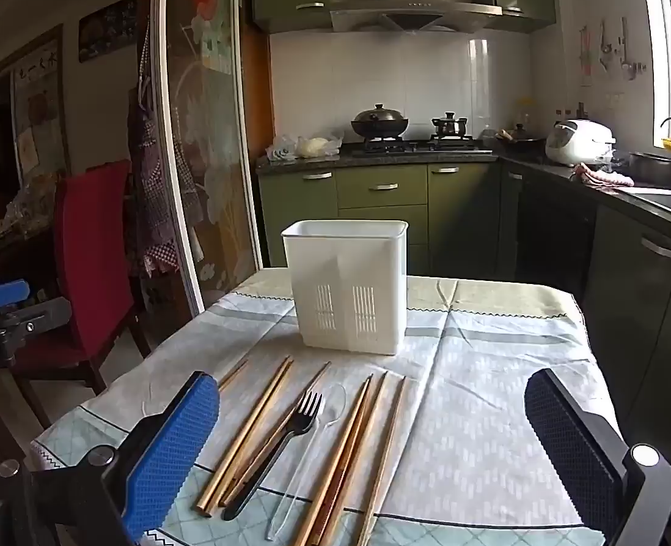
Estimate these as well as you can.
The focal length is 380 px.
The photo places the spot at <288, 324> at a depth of 0.6 m.
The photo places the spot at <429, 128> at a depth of 2.2 m.
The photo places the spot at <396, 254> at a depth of 0.4 m.
